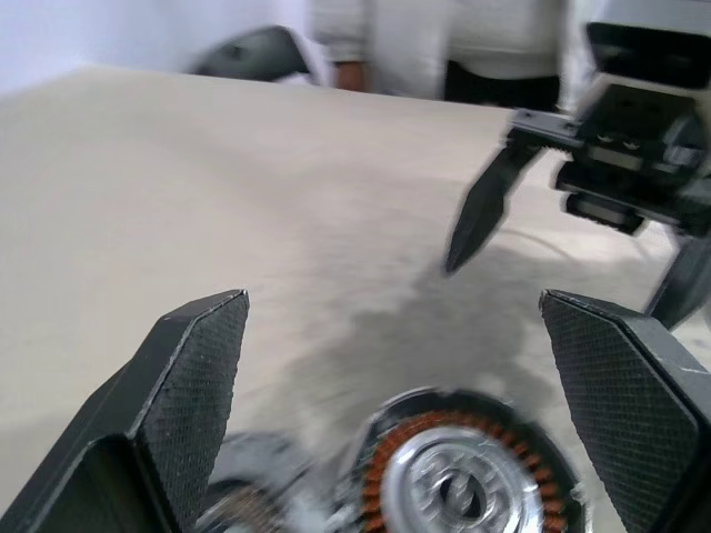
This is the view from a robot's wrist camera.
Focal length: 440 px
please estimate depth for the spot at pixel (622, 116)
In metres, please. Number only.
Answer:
0.171
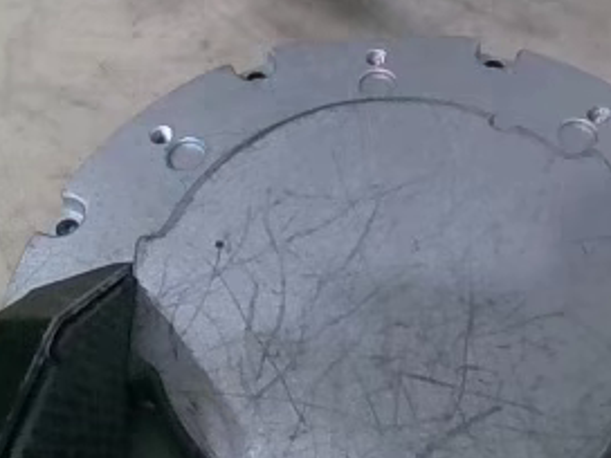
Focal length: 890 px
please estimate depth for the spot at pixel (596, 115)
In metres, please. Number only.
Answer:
0.117
